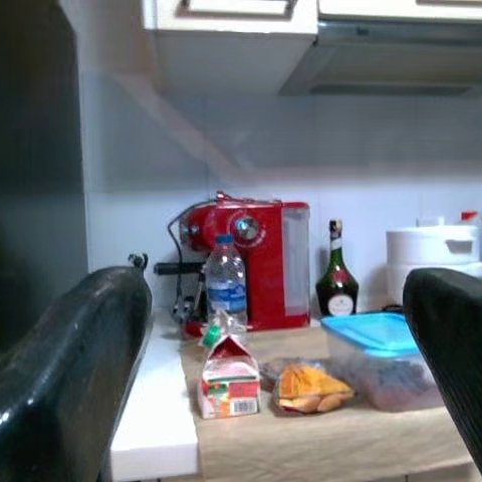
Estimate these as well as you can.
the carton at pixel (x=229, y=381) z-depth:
468 mm
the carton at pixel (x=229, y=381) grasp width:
66 mm
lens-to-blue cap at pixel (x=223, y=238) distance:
641 mm
